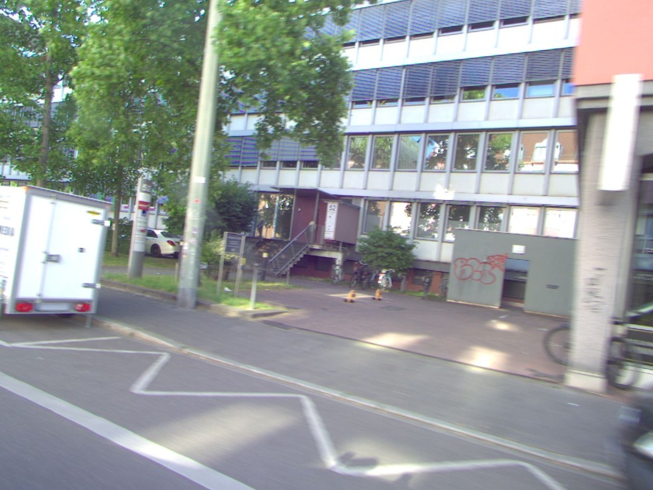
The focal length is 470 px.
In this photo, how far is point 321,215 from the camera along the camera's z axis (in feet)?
87.4

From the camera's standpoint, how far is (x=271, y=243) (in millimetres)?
24581

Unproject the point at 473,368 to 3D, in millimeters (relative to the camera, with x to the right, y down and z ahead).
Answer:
(2338, 1888, 7540)

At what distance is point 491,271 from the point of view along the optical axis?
766 inches

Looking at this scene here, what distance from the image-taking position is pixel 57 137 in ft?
56.7

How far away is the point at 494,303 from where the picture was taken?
19.3 m

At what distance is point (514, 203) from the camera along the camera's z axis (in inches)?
852

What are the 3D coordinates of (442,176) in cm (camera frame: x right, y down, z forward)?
(570, -324, 2355)

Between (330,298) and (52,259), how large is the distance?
32.0 feet

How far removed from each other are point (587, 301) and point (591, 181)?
1.64 m

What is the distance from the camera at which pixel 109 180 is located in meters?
19.9

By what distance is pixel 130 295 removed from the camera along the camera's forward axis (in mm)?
11093

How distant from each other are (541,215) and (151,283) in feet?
55.4

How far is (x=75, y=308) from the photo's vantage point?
23.6 feet

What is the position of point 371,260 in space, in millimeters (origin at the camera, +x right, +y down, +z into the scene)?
(2061, 691, 21890)

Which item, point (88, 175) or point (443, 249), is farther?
point (443, 249)

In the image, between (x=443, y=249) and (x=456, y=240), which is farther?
(x=443, y=249)

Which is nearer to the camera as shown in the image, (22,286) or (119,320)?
(22,286)

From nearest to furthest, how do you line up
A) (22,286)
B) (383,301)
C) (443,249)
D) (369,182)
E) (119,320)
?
(22,286), (119,320), (383,301), (443,249), (369,182)

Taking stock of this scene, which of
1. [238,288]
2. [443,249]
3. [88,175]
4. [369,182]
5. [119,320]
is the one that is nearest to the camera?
[119,320]

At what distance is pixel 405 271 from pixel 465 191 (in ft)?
15.5

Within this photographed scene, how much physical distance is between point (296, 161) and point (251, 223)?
17.9 feet

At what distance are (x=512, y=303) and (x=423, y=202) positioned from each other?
6.20 m
